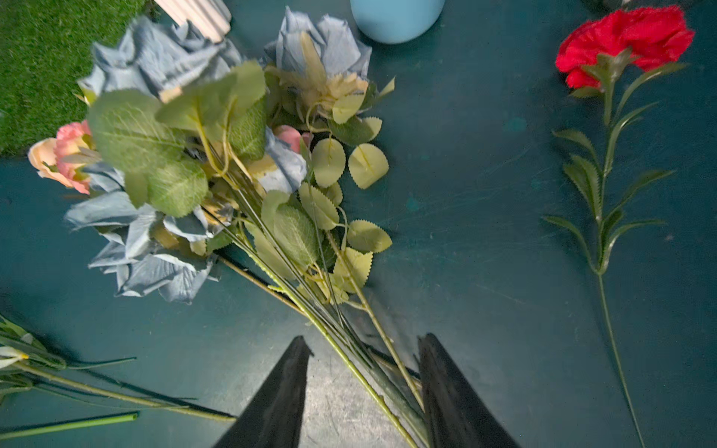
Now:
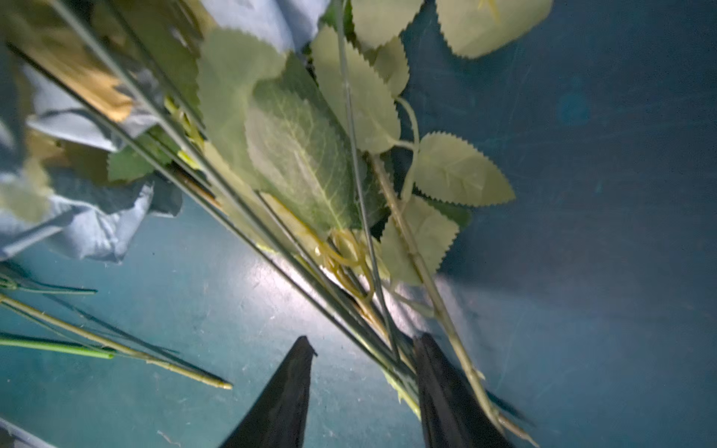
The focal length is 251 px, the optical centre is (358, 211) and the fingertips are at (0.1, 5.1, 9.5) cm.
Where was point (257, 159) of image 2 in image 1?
[276, 233]
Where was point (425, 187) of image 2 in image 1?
[353, 244]
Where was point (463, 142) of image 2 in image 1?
[370, 223]
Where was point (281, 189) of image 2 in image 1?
[286, 245]
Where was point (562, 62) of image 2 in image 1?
[403, 186]
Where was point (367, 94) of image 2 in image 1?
[322, 206]
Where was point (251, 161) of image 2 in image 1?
[271, 237]
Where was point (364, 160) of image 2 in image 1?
[322, 233]
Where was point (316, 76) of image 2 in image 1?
[301, 201]
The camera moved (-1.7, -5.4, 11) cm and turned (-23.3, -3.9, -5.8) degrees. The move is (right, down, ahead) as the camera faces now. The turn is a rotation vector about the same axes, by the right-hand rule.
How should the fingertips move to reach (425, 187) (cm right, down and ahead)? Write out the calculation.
In image 1: (353, 244)
Lens distortion: small
Without the rotation = (353, 244) rotated by (23.3, 3.9, 5.8) degrees = (372, 140)
Shift in x = 372 - 425 = -53 px
Pixels from centre = 372 - 358 = 14 px
Depth = (focal length * move right - pixels from centre * move ahead) / shift = (251 * (-1.7) - 14 * 11) / (-53) = (-426.7 - 154) / (-53) = -580.7 / (-53) = 11.0 cm
Right of the camera = (x - centre x) * depth / focal length = (425 - 358) * 11.0 / 251 = 2.9 cm
Down from the camera = (y - centre y) * depth / focal length = (187 - 211) * 11.0 / 251 = -1.1 cm
Offset = (right, down, depth) - fingertips = (2.9, -1.1, 11.0) - (0.1, 5.1, 9.5) = (2.8, -6.2, 1.5) cm
Between the fingers? no
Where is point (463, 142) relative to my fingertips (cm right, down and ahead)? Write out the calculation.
In image 1: (370, 223)
Lens distortion: small
Without the rotation = (370, 223) rotated by (23.3, 3.9, 5.8) degrees = (393, 119)
Shift in x = 393 - 463 = -70 px
Pixels from centre = 393 - 358 = 35 px
Depth = (focal length * move right - pixels from centre * move ahead) / shift = (251 * (-1.7) - 35 * 11) / (-70) = (-426.7 - 385) / (-70) = -811.7 / (-70) = 11.6 cm
Right of the camera ~ 4.8 cm
Down from the camera ~ -3.0 cm
Offset = (right, down, depth) - fingertips = (4.8, -3.0, 11.6) - (0.1, 5.1, 9.5) = (4.7, -8.1, 2.1) cm
Between the fingers? no
